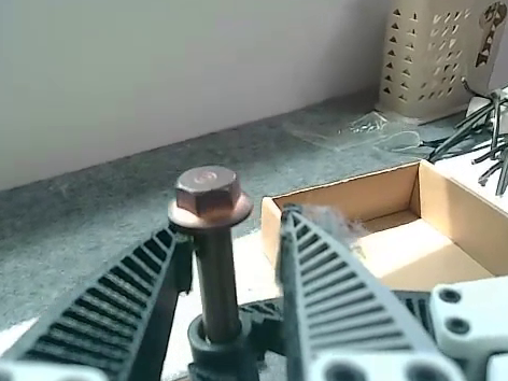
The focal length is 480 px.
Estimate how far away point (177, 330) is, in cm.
32.0
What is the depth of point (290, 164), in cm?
51.0
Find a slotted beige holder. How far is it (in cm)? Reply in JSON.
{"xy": [442, 37], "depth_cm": 54.8}
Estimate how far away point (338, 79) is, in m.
0.65
